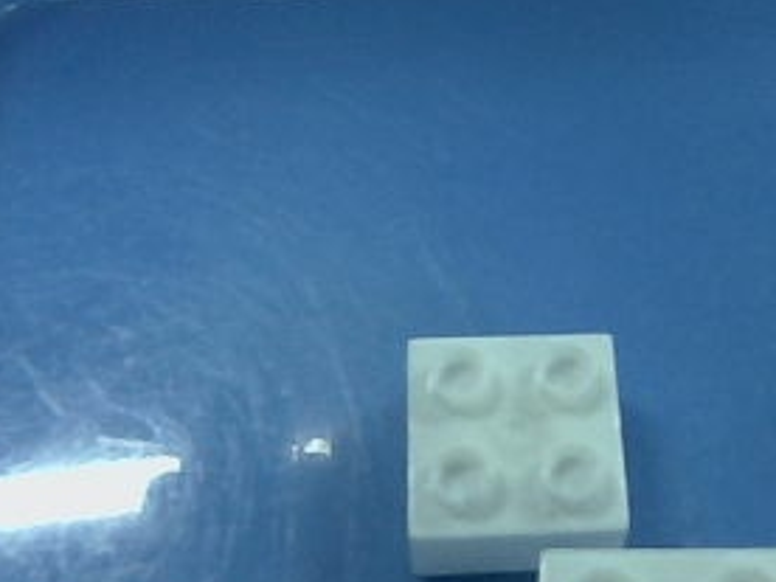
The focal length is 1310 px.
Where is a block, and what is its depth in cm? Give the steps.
Position in the image: (513, 470)
Opposite edges: (513, 339), (519, 569)
Apparent size = √((519 - 513)² + (569 - 339)²) = 230 px
Physical size ≈ 3.4 cm
Distance = focal length × physical size / apparent size = 1310 × 3.4 / 230 = 19.4 cm
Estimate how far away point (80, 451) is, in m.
0.20
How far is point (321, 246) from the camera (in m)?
0.23
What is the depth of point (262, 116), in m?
0.24
